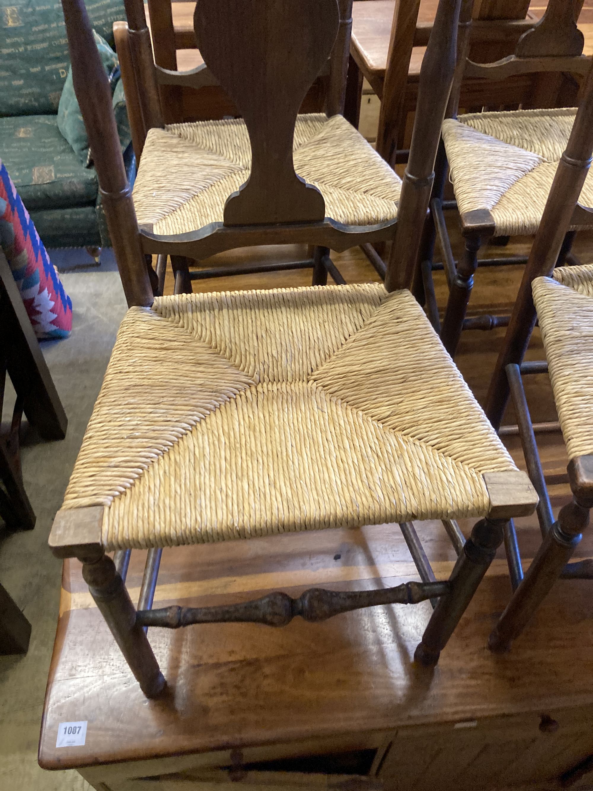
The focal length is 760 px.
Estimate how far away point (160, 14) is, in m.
1.401
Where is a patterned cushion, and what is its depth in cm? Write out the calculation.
Position in the image: (73, 111)
Edges: (78, 158), (108, 44)
Apparent size = sqrt((108 - 78)^2 + (158 - 44)^2) = 118 px
Real size: about 36.1 cm
Distance = focal length * real size / apparent size = 760 * 36.1 / 118 = 232.5 cm
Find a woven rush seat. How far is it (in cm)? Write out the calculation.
Position in the image: (281, 419)
Edges: (88, 432), (480, 410)
Apparent size = sqrt((480 - 88)^2 + (432 - 410)^2) = 393 px
Real size: about 49.3 cm
Distance = focal length * real size / apparent size = 760 * 49.3 / 393 = 95.3 cm
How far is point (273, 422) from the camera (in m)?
0.968
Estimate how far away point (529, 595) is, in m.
1.081
